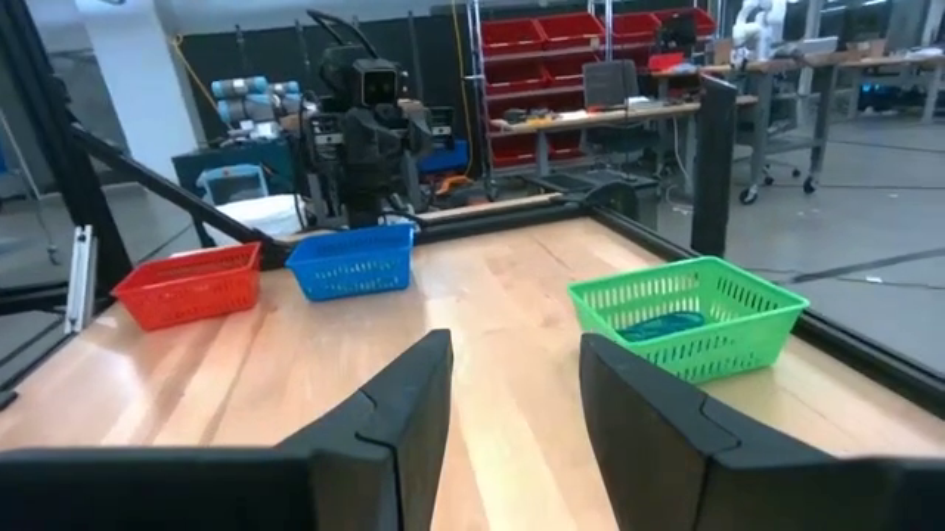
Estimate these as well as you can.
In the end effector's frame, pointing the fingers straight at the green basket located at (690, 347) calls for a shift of 5.5 inches to the right and 4.5 inches down.
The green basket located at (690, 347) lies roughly 10.6 inches from the fingertips.
